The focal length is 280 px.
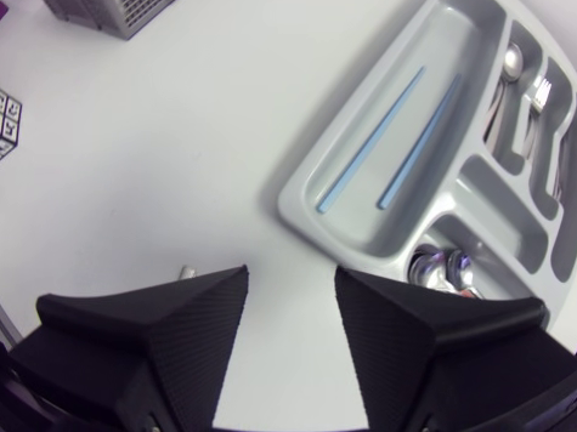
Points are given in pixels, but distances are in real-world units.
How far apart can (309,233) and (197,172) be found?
0.097m

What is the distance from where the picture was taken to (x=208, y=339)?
85 mm

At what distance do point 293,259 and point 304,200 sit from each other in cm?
4.9

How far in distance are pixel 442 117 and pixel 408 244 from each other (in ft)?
0.439

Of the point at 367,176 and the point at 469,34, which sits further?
the point at 469,34

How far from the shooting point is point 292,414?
0.180 metres

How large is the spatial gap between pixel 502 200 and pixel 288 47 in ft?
0.747

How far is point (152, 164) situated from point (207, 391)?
0.564ft

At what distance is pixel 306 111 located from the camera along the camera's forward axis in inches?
8.13

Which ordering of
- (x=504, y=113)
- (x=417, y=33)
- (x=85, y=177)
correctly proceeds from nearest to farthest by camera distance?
(x=417, y=33) → (x=85, y=177) → (x=504, y=113)

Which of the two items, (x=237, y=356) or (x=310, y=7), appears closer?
(x=237, y=356)

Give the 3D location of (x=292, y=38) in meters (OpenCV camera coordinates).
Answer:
(0.002, -0.162, 0.214)

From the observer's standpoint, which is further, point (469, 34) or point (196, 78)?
point (469, 34)

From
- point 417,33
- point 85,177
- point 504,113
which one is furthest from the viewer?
point 504,113

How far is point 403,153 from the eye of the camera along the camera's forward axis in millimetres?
206

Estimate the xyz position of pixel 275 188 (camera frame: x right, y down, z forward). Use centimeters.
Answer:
(-1.0, -2.0, 19.9)

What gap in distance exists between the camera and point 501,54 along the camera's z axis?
0.167 metres

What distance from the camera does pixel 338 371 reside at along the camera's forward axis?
186 mm

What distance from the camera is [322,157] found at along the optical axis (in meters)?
0.165

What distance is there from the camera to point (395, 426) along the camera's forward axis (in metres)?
0.063

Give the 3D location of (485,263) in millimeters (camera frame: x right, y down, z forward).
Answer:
(159, 42, 181)

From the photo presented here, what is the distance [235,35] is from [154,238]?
0.191m

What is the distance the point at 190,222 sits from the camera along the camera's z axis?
19.3cm
